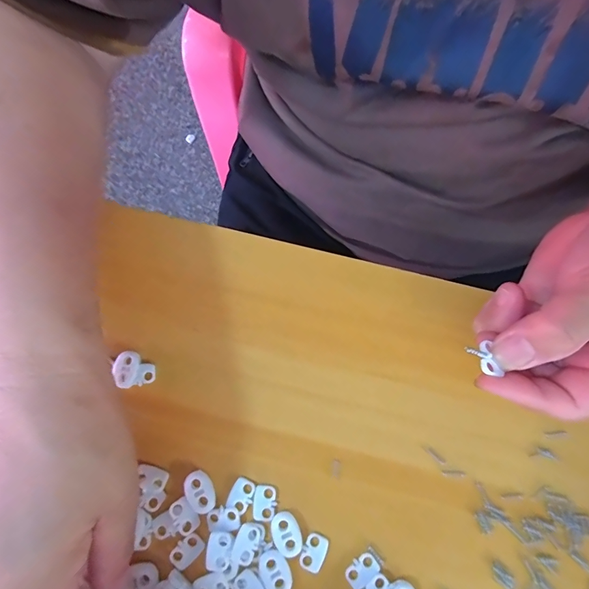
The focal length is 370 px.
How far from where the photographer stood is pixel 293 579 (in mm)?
200

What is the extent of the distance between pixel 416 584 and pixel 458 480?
0.191ft

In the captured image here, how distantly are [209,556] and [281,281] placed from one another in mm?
161

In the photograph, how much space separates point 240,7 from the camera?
0.203 metres

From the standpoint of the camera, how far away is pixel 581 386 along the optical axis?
171 millimetres

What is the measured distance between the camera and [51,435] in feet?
0.494

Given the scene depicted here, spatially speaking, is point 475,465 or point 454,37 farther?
point 475,465

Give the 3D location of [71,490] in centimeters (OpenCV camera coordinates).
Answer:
(-9.0, 7.9, 15.0)

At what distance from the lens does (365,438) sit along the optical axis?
22.0cm

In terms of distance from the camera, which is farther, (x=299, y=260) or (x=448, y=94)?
(x=299, y=260)

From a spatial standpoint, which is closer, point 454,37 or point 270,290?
point 454,37

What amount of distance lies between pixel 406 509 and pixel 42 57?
315 mm

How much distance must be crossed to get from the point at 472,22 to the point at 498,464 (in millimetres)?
234

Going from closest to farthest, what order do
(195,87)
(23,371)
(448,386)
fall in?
(23,371) → (448,386) → (195,87)

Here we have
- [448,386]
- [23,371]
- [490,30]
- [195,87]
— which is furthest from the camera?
[195,87]

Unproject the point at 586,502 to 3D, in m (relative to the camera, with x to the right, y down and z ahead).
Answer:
(0.166, 0.118, 0.212)

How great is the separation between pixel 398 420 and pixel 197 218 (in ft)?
2.389

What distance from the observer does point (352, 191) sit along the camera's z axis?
0.288 m

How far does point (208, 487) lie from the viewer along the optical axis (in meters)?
0.211

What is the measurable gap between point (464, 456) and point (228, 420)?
0.141 metres

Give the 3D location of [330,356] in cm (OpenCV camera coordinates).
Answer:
(2.3, 3.9, 23.7)

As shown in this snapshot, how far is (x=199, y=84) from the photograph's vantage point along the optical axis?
0.389 metres

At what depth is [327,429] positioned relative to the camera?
22.2 centimetres
